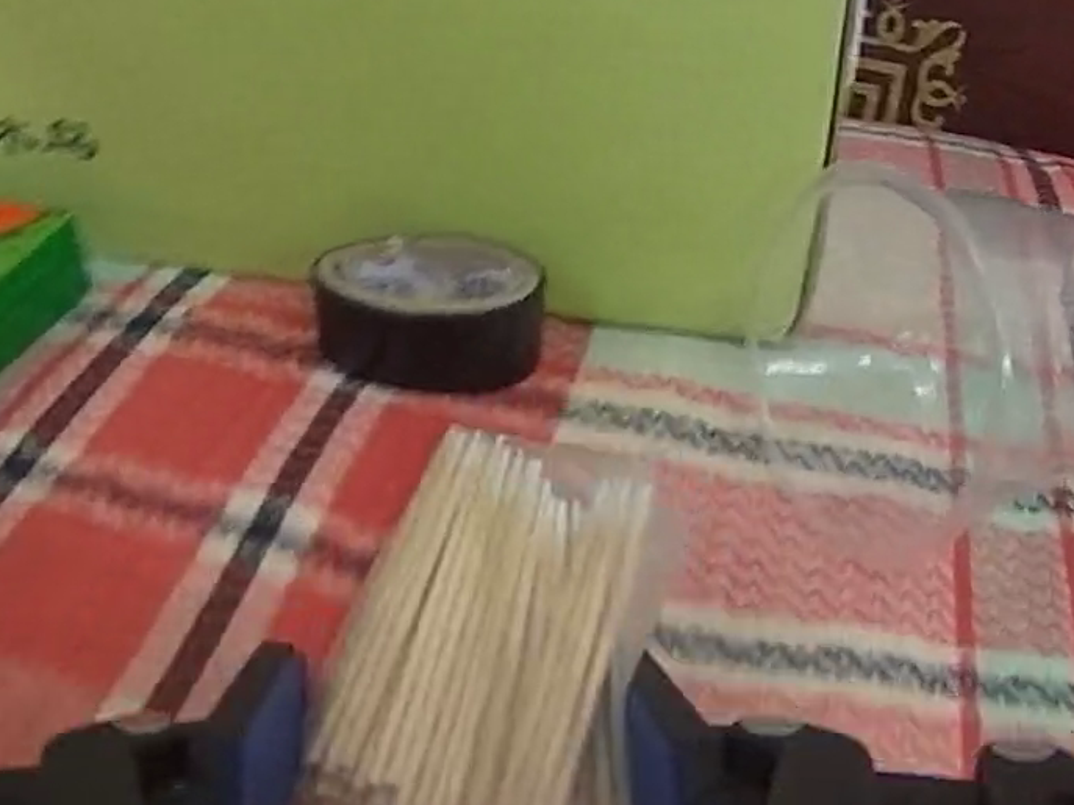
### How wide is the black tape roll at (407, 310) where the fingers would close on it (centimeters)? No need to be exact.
4 cm.

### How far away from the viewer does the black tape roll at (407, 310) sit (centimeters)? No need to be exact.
22 cm.

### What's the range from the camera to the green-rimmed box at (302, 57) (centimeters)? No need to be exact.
22 cm.

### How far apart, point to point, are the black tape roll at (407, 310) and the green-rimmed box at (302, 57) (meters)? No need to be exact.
0.06 m.

